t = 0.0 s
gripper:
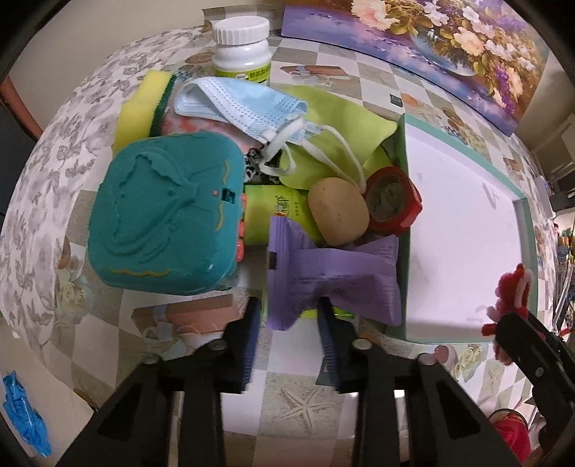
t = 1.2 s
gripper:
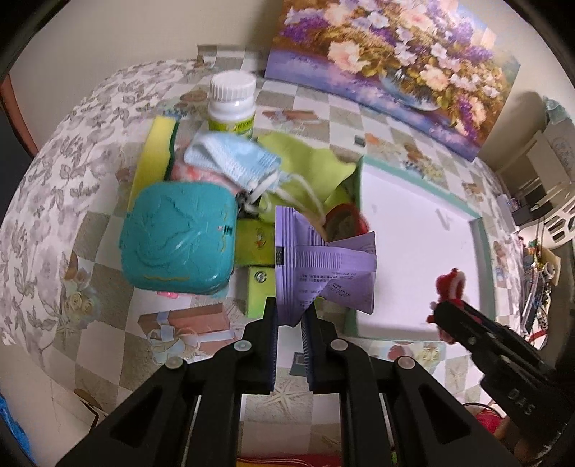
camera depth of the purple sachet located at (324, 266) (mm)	108
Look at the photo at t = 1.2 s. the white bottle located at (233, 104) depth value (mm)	197
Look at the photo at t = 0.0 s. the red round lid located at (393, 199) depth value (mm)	175
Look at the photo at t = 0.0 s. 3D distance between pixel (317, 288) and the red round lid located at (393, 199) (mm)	118
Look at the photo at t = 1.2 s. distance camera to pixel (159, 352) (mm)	169
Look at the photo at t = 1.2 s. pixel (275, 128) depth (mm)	301
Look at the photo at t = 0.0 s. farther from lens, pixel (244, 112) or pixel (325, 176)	pixel (325, 176)
